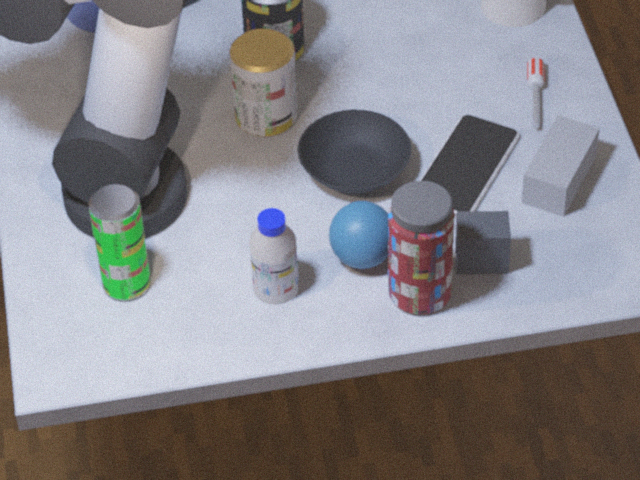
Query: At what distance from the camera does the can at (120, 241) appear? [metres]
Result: 1.95
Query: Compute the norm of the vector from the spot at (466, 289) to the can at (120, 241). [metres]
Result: 0.38
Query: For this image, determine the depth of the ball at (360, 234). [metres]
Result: 1.99
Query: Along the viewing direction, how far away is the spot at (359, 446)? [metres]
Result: 3.01
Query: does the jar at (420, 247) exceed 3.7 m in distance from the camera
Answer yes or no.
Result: No
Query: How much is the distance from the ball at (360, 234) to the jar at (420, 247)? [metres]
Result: 0.10
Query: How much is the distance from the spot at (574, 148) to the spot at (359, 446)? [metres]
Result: 1.03
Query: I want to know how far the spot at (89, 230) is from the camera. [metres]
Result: 2.08
